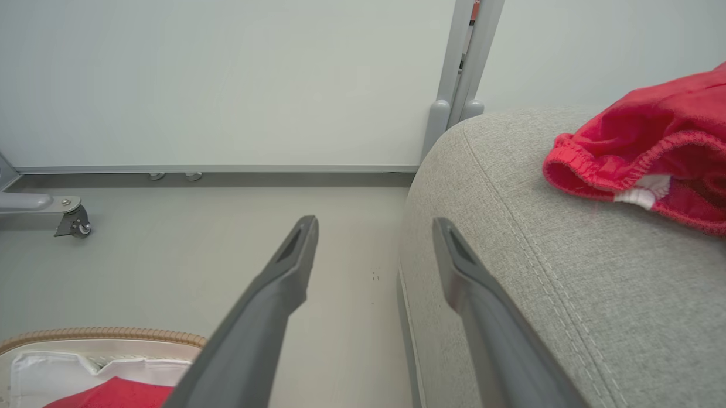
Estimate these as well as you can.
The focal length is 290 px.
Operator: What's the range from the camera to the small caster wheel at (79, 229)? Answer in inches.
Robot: 21.9 inches
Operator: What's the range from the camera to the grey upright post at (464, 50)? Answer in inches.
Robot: 19.9 inches
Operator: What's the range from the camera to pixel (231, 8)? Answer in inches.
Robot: 17.3 inches
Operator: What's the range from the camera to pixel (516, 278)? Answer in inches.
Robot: 7.2 inches
